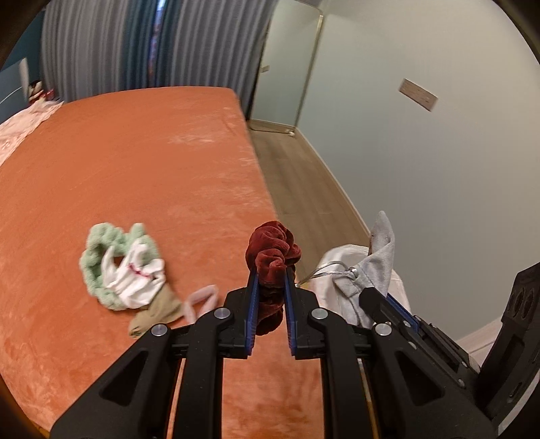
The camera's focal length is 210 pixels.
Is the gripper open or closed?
Mostly closed
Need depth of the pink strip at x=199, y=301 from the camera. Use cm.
30.2 cm, roughly.
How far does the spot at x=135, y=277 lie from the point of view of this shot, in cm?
Its depth is about 26.4 cm.
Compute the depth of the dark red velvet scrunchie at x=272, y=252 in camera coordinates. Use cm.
Depth: 12.2 cm.
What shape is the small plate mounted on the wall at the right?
The small plate on the wall is rectangular.
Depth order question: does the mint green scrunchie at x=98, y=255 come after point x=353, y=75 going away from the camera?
No
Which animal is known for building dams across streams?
The beaver is known for building dams across streams.
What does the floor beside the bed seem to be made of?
The floor seems to be made of wood or a wood-look material.
